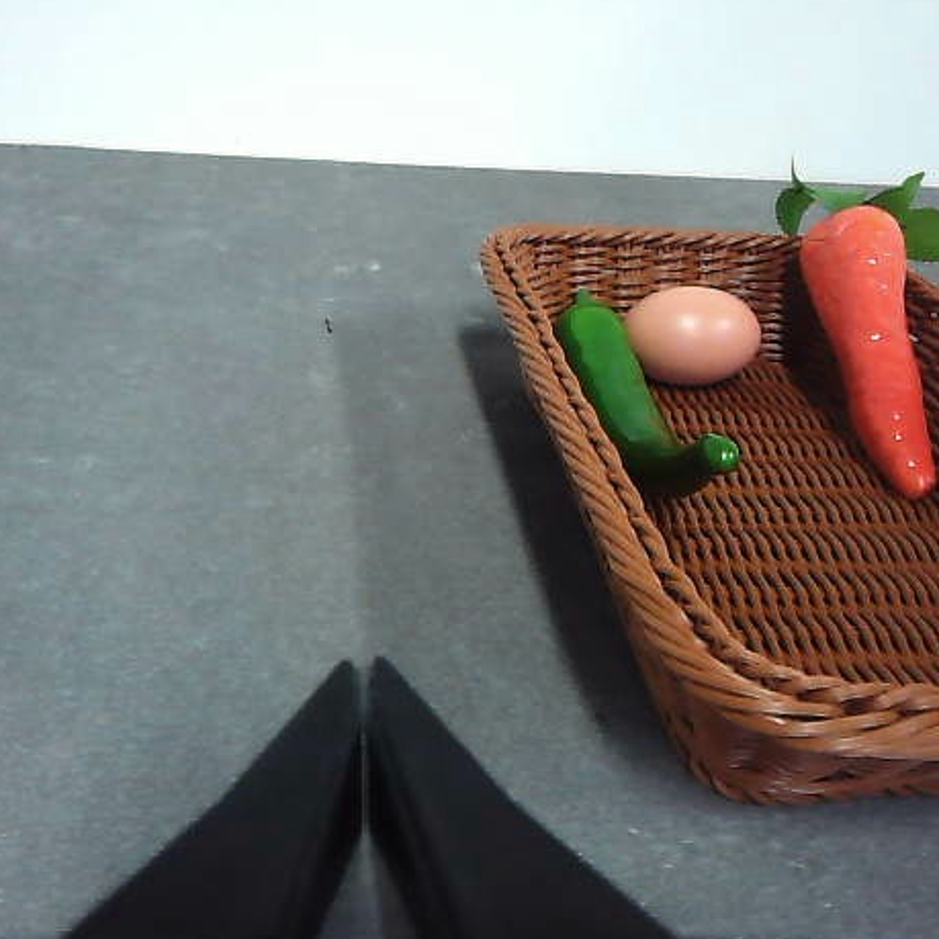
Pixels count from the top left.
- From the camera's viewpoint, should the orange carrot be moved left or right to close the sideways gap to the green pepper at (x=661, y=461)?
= left
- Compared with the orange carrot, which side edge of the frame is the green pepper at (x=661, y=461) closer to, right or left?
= left
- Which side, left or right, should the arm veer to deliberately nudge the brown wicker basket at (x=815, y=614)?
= right
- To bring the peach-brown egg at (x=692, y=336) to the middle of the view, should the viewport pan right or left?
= right
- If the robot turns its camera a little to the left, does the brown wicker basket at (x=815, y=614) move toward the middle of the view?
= no
